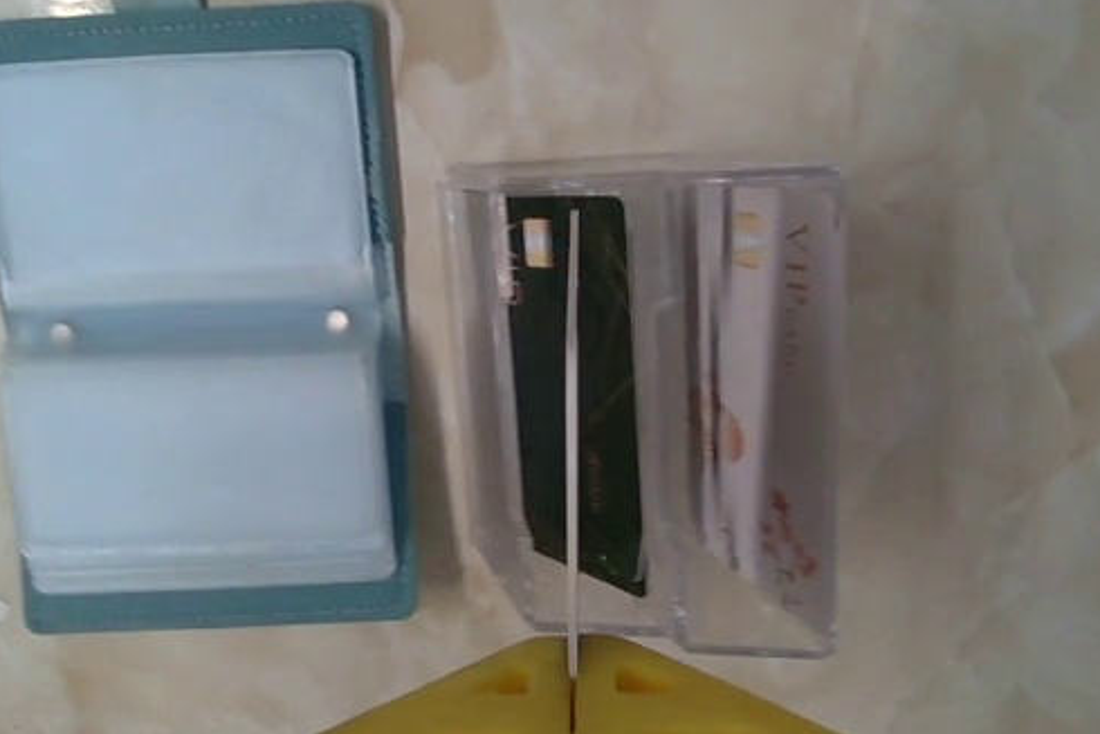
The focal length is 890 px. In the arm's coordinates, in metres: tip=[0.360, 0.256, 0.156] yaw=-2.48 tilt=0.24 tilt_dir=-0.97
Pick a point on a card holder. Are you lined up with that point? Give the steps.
Card holder: at (182, 162)
Spot straight below the gripper: (563, 372)
Error right in the image ≈ -0.091 m
Error up in the image ≈ 0.056 m
Image right, in the arm's axes = (cos(yaw), sin(yaw)) = (cos(-2.48), sin(-2.48)) = (-0.789, -0.614)
Image up, in the arm's axes = (-sin(yaw), cos(yaw)) = (0.614, -0.789)
Move = error right * image right + error up * image up = -0.091 * (-0.789, -0.614) + 0.056 * (0.614, -0.789) = (0.106, 0.012) m
Target = tip + move = (0.360, 0.256) + (0.106, 0.012) = (0.466, 0.268) m
Distance to move = sqrt(0.106^2 + 0.012^2) = 0.107 m
Lined up (within 0.02 m)? 0.107 >= 0.02, so no
